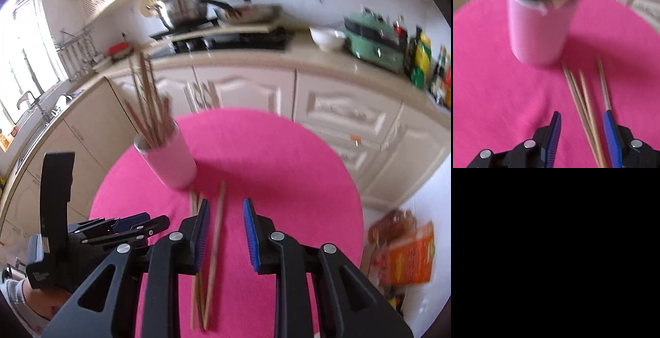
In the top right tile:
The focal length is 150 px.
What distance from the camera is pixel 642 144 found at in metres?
0.069

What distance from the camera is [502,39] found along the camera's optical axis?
0.739 ft

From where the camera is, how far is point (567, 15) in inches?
5.62

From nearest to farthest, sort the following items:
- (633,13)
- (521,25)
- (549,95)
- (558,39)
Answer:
(521,25), (558,39), (549,95), (633,13)

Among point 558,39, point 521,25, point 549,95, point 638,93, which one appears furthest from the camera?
point 638,93

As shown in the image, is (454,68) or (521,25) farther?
(454,68)

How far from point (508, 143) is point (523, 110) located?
0.047m

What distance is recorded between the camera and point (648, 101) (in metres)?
0.225

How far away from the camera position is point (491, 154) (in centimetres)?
7.2

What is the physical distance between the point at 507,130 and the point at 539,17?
135mm

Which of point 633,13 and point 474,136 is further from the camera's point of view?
point 633,13

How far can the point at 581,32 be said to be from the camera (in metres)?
0.258

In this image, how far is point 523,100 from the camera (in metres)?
0.194

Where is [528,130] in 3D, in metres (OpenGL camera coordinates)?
(-0.036, -0.058, -0.180)

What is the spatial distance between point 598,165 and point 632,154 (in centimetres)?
12.5

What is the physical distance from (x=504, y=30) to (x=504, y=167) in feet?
0.720

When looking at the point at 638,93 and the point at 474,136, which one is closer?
the point at 474,136

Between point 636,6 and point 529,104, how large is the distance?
23.01 inches

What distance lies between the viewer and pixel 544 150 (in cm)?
7.8

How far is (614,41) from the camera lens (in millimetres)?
264

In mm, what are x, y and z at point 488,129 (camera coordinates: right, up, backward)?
(-88, -57, -171)

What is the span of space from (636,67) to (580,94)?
12.9 cm

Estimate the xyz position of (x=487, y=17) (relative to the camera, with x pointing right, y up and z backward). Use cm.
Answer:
(-13.4, 12.0, -23.9)
